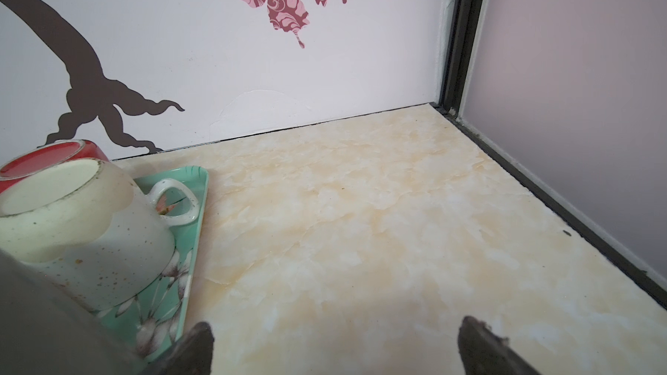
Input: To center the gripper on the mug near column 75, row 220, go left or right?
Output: Left
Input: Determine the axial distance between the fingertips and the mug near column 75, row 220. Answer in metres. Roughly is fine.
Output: Roughly 0.09 metres
